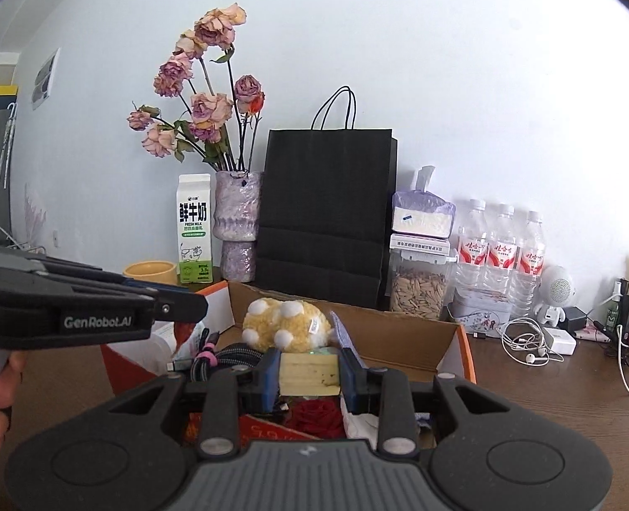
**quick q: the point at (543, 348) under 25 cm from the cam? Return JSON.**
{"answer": false}

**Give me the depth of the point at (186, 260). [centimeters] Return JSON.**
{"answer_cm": 62.3}

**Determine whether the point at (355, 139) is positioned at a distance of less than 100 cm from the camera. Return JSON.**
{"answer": true}

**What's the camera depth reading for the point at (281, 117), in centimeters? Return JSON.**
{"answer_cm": 67.6}

